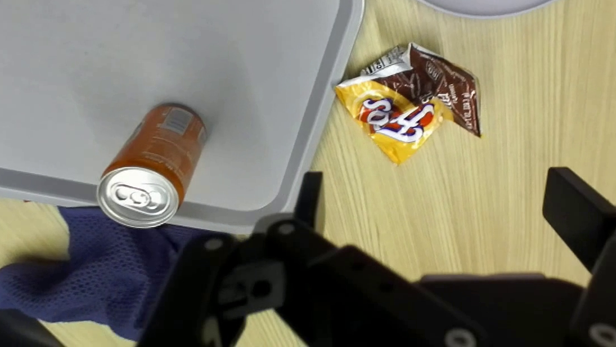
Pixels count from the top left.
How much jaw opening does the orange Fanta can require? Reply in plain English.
A gripper closing on the orange Fanta can needs an opening of about 57 mm.

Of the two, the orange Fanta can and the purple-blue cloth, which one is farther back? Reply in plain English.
Of the orange Fanta can and the purple-blue cloth, the more remote from the camera is the purple-blue cloth.

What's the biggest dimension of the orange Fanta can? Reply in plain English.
The real-world length of the orange Fanta can comes to approximately 111 mm.

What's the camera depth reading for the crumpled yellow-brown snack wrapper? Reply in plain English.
The range from the camera to the crumpled yellow-brown snack wrapper is 367 mm.

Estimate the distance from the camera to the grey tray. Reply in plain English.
The camera sees the grey tray at a depth of 357 mm.

